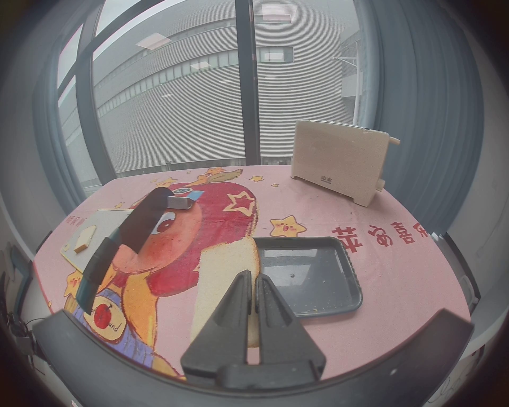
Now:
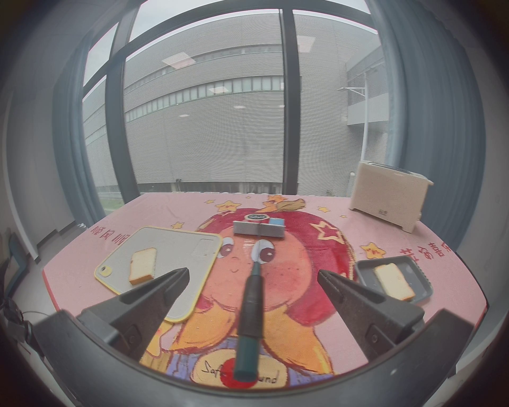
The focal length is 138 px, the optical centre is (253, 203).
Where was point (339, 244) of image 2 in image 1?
[244, 216]
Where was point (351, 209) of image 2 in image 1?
[292, 177]
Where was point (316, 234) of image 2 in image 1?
[225, 205]
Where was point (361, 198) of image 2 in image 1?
[302, 163]
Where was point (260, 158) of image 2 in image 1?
[221, 132]
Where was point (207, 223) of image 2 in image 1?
[140, 200]
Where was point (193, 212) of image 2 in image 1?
[135, 192]
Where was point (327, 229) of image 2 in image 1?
[242, 200]
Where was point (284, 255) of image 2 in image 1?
[178, 226]
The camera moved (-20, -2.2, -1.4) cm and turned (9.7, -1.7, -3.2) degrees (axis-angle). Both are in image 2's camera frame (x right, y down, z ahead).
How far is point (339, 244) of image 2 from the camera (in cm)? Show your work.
Match in image 1: (244, 216)
Lens distortion: too large to triangulate
Depth ≈ 26.7 cm
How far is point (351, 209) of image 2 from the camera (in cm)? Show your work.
Match in image 1: (292, 177)
Lens distortion: too large to triangulate
Depth ≈ 40.2 cm
